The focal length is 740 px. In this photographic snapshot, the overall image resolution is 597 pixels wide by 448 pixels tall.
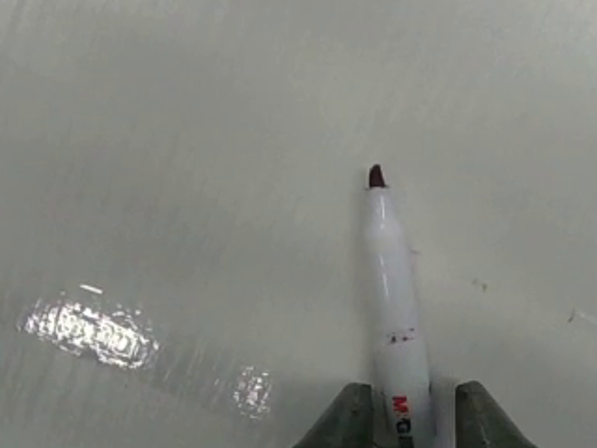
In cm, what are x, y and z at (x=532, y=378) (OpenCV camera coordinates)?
(4.8, 3.1, 14.4)

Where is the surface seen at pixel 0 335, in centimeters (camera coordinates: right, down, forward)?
(-5.8, 2.2, 15.2)

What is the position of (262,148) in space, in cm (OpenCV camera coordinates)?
(-0.6, -1.4, 14.3)

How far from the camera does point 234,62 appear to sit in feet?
0.46

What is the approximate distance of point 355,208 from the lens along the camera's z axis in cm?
14.3

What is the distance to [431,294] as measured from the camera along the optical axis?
144 millimetres

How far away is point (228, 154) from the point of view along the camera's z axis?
144 mm

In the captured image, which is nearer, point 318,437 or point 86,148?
point 318,437

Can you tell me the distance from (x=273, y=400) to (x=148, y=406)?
0.03m

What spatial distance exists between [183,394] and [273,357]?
20mm

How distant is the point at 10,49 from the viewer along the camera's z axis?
145 mm

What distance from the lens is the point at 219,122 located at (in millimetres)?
143

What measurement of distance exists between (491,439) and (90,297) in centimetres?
8.5

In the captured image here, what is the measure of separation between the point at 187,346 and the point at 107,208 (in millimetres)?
30

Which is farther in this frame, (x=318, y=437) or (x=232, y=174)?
(x=232, y=174)

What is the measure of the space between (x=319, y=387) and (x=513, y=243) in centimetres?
4.9

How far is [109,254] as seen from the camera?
0.486ft

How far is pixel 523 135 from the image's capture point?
0.14m

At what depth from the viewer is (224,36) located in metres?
0.14

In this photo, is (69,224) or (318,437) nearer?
(318,437)

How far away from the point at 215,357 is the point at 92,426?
0.097ft
